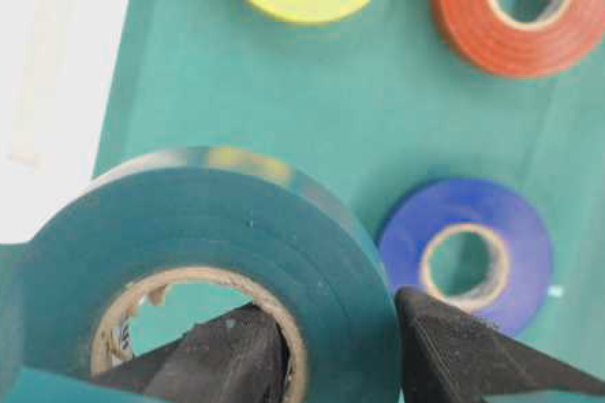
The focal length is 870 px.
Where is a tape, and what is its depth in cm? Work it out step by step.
Pixel: (451, 208)
Edges: (392, 215), (550, 278)
Span in pixels = √((550 - 392)² + (278 - 215)²) = 170 px
True span ≈ 7.4 cm
Distance = focal length · true span / span in pixels = 870 · 7.4 / 170 = 37.9 cm
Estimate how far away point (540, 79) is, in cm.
37.6
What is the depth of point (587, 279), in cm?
39.5
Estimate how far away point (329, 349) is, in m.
0.147
